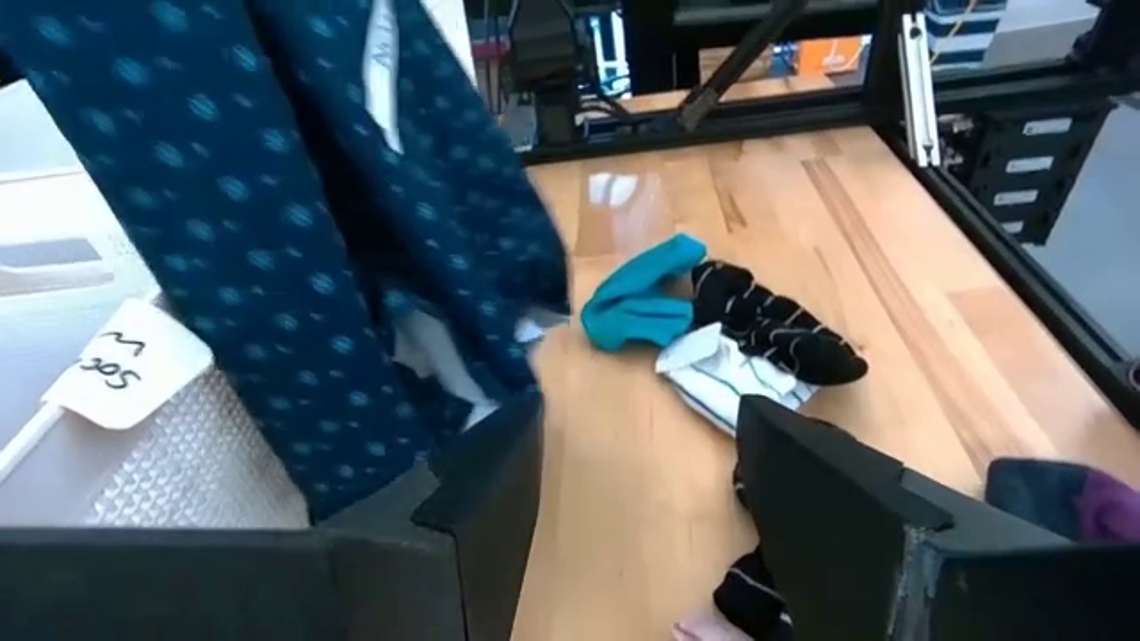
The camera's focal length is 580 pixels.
From where the picture was taken, the teal cloth at (631, 312) is about 466mm away.
As far as I can tell, the black garment at (773, 328) is 402mm from the camera.
Judging from the image, the black garment at (773, 328) is about 143mm long.
The Euclidean distance from the teal cloth at (631, 312) to the black garment at (773, 328) measures 114mm.
